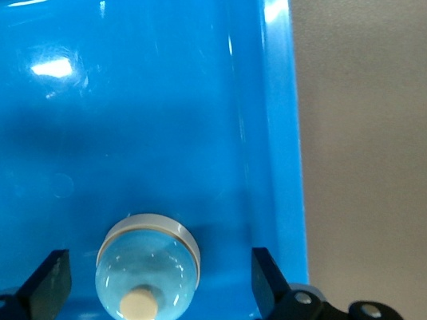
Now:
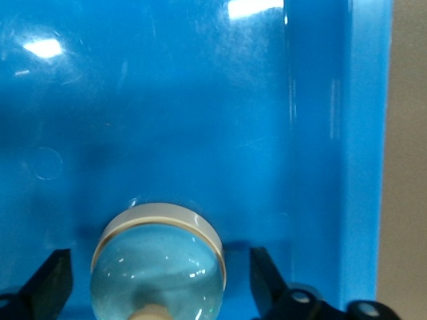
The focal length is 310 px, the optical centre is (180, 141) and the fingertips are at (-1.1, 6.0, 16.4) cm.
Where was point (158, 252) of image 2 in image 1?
[146, 250]
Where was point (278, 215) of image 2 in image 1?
[238, 222]
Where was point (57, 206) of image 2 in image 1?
[69, 218]
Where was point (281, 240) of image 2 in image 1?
[243, 244]
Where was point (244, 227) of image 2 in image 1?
[215, 235]
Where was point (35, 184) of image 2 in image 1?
[53, 200]
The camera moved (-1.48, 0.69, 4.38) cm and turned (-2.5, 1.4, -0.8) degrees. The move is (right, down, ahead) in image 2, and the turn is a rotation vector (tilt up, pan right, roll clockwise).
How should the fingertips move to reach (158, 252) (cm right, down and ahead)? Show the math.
Same point in image 1: (146, 250)
Lens distortion: small
Without the rotation = (146, 250) rotated by (2.5, -1.4, 0.8) degrees = (137, 235)
Parallax in x = 137 − 158 = -21 px
Pixels from centre = 137 − 180 = -43 px
Depth = (focal length × move right − pixels from centre × move ahead) ÷ parallax = (310 × (-1.48) − (-43) × 4.38) ÷ (-21) = (-458.8 − (-188.34)) ÷ (-21) = -270.46 ÷ (-21) = 12.9 cm
Right of the camera = (x − centre x) × depth ÷ focal length = (158 − 180) × 12.9 ÷ 310 = -0.9 cm
Down from the camera = (y − centre y) × depth ÷ focal length = (252 − 141) × 12.9 ÷ 310 = 4.6 cm
From the fingertips = (right, down, depth) − fingertips = (-0.9, 4.6, 12.9) − (-1.1, 6.0, 16.4) = (0.2, -1.4, -3.5) cm
Is that point where the fingertips would close? maybe
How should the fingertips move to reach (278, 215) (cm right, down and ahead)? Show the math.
Same point in image 1: (238, 222)
Lens distortion: small
Without the rotation = (238, 222) rotated by (2.5, -1.4, 0.8) degrees = (229, 208)
Parallax in x = 229 − 278 = -49 px
Pixels from centre = 229 − 180 = 49 px
Depth = (focal length × move right − pixels from centre × move ahead) ÷ parallax = (310 × (-1.48) − 49 × 4.38) ÷ (-49) = (-458.8 − 214.62) ÷ (-49) = -673.42 ÷ (-49) = 13.7 cm
Right of the camera = (x − centre x) × depth ÷ focal length = (278 − 180) × 13.7 ÷ 310 = 4.3 cm
Down from the camera = (y − centre y) × depth ÷ focal length = (215 − 141) × 13.7 ÷ 310 = 3.3 cm
From the fingertips = (right, down, depth) − fingertips = (4.3, 3.3, 13.7) − (-1.1, 6.0, 16.4) = (5.4, -2.7, -2.7) cm
Is that point where the fingertips would close? no
